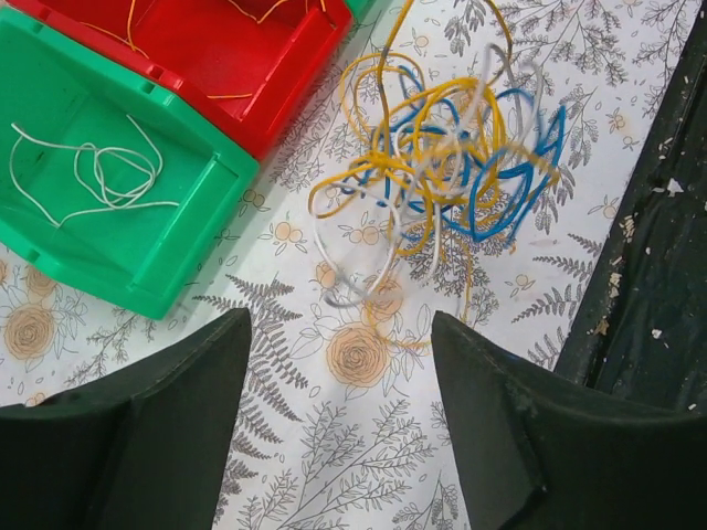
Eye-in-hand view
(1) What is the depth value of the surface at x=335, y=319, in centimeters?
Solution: Looks like 28.7 centimeters.
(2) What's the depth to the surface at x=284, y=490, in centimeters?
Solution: I'd estimate 27.0 centimeters.
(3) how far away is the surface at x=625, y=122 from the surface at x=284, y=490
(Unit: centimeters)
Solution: Estimated: 33.0 centimeters.
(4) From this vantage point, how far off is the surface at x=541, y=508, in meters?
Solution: Approximately 0.071 meters.
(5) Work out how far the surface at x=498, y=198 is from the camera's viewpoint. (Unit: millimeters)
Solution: 289 millimeters, roughly.
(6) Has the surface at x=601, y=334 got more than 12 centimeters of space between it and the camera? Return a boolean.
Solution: True
